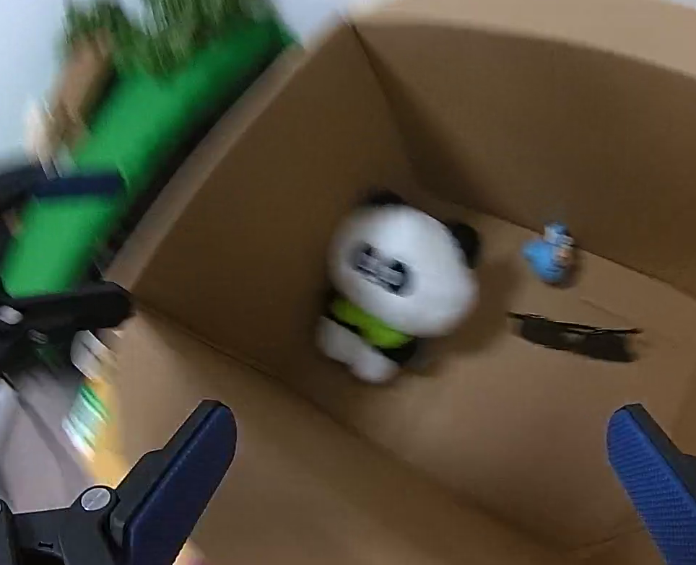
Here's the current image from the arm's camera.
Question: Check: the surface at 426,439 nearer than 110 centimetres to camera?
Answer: Yep.

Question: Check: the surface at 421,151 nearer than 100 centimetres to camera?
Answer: Yep.

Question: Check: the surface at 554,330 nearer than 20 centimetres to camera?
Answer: Nope.

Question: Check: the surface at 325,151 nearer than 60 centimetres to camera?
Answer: Yep.

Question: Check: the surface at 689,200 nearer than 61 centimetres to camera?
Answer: Yep.

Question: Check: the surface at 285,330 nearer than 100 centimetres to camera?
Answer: Yep.

